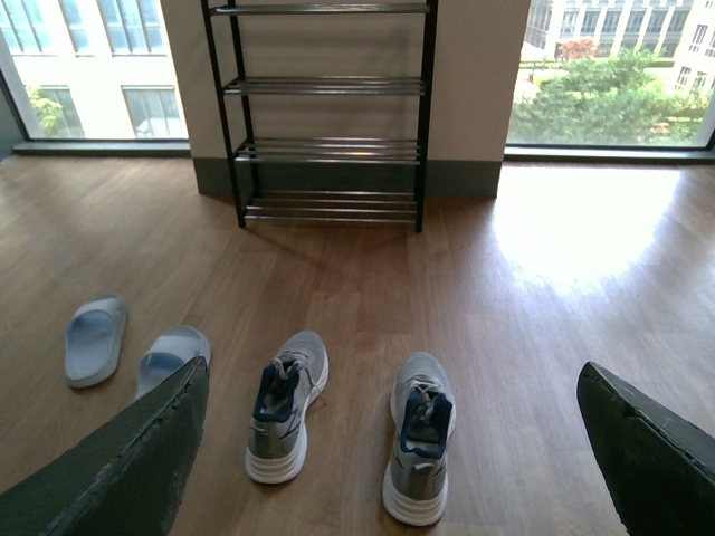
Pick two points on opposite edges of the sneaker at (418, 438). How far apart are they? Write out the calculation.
True span ≈ 6.7 cm
Edge pixels: (395, 437), (447, 441)
Span in the image = √((447 − 395)² + (441 − 437)²) = 52 px
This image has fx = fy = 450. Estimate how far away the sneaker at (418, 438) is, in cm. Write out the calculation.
Distance = focal length × true span ÷ span in the image = 450 × 6.7 ÷ 52 = 58.0 cm
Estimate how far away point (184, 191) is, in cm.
146.4
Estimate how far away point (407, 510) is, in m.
0.562
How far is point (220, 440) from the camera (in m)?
0.682
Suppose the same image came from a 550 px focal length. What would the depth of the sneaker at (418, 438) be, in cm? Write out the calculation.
Distance = focal length × true span ÷ span in the image = 550 × 6.7 ÷ 52 = 70.9 cm
